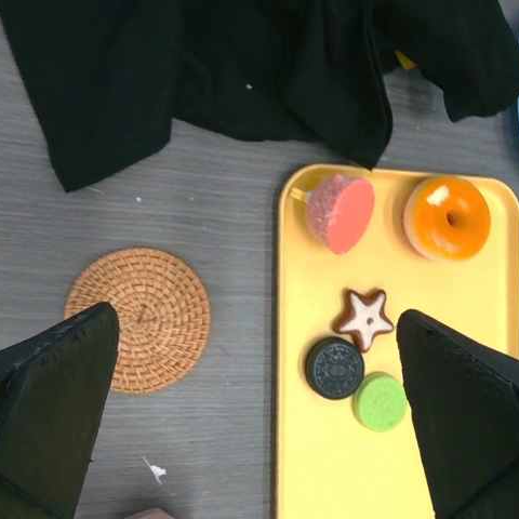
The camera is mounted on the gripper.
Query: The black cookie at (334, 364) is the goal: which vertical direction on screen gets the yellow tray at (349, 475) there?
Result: Up.
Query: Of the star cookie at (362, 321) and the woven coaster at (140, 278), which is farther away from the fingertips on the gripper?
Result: The star cookie.
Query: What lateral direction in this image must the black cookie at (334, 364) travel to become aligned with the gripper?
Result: Left.
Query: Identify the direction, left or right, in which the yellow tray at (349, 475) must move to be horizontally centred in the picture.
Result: Left.
